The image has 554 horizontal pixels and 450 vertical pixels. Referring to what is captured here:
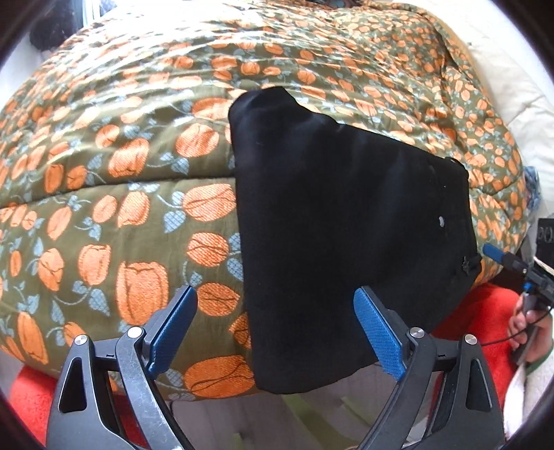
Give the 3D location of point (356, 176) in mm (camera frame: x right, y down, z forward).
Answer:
(71, -47, 171)

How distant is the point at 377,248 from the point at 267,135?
5.03 inches

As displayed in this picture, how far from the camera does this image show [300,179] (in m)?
0.156

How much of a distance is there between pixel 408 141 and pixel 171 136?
0.360 m

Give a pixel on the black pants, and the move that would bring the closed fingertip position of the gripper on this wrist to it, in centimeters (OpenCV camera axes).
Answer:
(346, 225), offset (5.7, -3.9, 3.1)

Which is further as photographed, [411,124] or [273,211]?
[411,124]

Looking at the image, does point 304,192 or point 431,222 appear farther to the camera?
point 431,222

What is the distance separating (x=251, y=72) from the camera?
284 mm

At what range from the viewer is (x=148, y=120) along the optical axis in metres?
0.191

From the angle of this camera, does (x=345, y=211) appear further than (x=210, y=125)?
No

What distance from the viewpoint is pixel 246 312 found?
5.77 inches

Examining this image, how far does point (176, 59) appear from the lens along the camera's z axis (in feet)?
0.816

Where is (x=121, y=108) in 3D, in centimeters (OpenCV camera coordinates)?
(-20.1, -16.0, 19.1)

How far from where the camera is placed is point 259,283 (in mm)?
137

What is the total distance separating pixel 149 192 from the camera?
0.166 m

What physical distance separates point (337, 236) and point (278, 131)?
9.7 centimetres

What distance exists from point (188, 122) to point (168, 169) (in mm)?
66

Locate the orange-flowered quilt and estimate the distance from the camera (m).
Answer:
[121,172], 0.166 m

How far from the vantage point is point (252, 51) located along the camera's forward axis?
298mm
